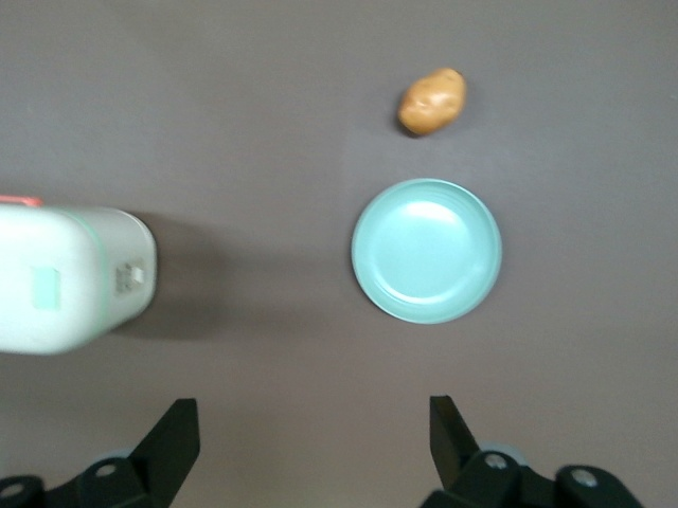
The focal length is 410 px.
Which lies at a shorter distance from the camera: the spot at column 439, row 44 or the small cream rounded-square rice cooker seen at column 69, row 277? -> The small cream rounded-square rice cooker seen at column 69, row 277
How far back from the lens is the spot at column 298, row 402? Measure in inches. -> Roughly 24.2 in
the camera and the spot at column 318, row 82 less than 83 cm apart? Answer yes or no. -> Yes
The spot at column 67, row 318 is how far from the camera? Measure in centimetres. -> Roughly 43.5 cm
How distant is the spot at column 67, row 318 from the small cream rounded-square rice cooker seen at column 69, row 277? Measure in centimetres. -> Roughly 4.6 cm
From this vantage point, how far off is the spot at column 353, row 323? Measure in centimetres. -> Roughly 59.7 cm
